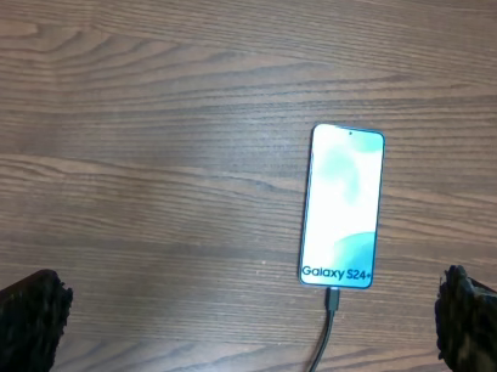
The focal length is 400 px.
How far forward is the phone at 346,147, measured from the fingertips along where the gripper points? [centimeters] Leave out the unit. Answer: 29.1
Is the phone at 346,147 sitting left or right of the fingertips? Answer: right
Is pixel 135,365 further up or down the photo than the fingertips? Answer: down
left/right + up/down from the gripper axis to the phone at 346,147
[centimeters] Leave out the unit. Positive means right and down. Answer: [9.1, 9.8]
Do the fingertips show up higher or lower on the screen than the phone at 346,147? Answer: lower
